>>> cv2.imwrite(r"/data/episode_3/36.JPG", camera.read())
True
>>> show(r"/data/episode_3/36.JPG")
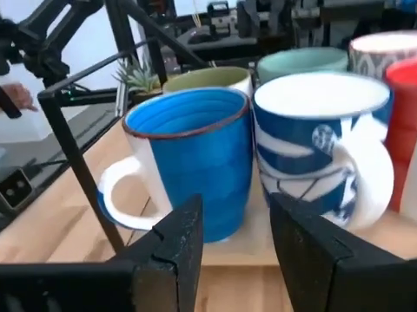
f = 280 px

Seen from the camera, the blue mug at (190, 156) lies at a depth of 16.2 cm.
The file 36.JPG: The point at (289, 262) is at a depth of 8.6 cm.
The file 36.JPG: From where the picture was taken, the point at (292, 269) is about 8.4 cm away.
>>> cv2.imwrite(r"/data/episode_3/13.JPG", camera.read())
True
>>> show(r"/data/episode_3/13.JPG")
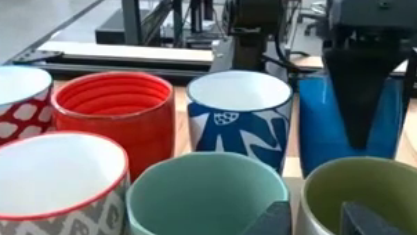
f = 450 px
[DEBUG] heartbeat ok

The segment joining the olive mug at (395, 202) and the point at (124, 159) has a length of 17.9 cm.
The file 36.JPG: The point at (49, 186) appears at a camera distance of 42.3 cm.
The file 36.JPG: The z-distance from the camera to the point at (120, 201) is 28.8 cm.
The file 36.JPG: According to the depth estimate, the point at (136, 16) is 64.7 cm from the camera.
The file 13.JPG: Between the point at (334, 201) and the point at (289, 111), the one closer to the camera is the point at (334, 201).
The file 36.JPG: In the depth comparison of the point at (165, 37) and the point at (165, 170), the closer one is the point at (165, 170).
